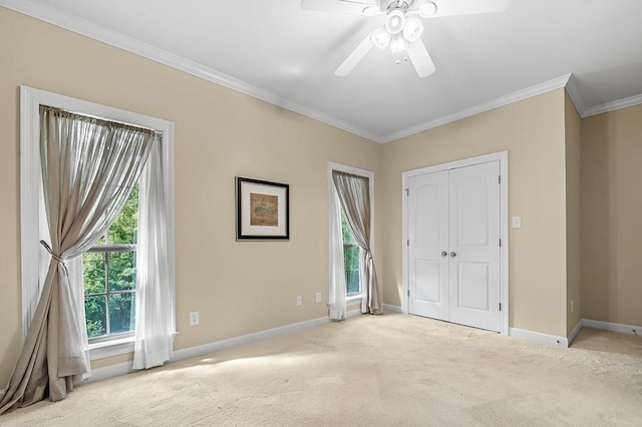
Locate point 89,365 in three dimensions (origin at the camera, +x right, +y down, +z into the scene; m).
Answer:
(-1.71, 1.12, 2.39)

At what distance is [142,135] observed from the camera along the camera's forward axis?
2.71 m

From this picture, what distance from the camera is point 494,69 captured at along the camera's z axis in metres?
3.12

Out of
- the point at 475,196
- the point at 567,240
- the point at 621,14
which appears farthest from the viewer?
the point at 475,196

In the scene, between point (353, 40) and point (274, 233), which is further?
point (274, 233)

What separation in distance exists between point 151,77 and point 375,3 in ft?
6.45

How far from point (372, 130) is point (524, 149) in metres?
2.00

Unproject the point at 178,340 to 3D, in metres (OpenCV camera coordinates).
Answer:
(-1.26, 1.12, 2.85)

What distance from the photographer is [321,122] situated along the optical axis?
423 centimetres

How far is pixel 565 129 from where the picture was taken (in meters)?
3.33

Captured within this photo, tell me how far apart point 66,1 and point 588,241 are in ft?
18.6

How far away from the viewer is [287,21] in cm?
243

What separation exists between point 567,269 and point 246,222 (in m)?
3.32

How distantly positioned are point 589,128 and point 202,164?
15.2 ft

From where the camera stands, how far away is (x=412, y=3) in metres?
2.13

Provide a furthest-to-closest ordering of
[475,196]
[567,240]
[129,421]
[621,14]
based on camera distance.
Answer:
[475,196] → [567,240] → [621,14] → [129,421]

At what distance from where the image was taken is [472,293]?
3.96m

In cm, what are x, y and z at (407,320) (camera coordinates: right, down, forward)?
(116, 143, 432)

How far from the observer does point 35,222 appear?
2.23m

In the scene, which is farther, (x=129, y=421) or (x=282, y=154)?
(x=282, y=154)

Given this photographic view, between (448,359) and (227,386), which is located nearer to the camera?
(227,386)

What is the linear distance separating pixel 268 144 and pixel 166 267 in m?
1.67

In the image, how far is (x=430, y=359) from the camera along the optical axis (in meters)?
2.91
